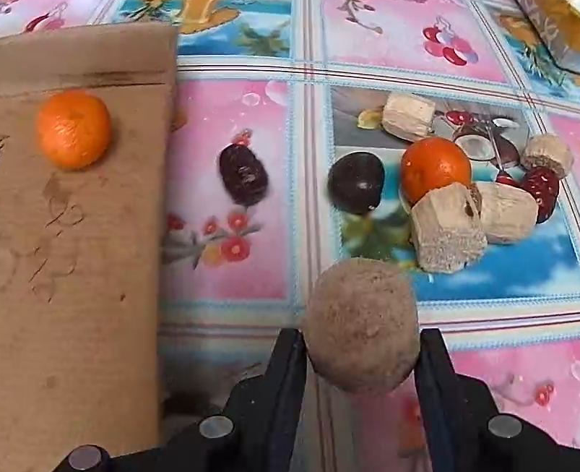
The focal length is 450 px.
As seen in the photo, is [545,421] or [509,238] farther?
[509,238]

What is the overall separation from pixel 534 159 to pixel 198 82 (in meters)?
0.186

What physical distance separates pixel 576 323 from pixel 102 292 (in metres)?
0.207

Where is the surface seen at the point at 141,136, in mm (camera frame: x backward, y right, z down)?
(-205, -73, -47)

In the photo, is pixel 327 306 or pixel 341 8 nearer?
pixel 327 306

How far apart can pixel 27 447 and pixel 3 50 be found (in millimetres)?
195

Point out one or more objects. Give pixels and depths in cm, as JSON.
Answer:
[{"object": "dark date", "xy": [244, 173], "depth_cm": 18.3}, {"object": "tablecloth", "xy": [248, 56], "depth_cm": 24.6}, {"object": "mandarin", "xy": [73, 129], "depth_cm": 17.2}, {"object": "flat cardboard lid", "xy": [2, 243], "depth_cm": 16.6}, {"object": "round brownish fruit", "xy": [360, 325], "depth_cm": 10.2}]

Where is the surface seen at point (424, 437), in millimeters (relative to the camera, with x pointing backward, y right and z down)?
(-145, 47, 74)

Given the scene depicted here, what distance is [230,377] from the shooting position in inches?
6.06

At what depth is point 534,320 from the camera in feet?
0.567

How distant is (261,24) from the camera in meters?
0.267

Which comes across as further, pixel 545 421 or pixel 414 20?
pixel 414 20

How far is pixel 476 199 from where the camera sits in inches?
7.08

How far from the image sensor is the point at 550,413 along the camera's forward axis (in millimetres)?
150

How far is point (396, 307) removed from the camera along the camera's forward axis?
0.341ft

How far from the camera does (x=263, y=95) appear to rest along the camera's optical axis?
0.229 meters

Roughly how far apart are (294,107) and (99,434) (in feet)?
0.585

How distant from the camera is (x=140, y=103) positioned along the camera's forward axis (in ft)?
0.711
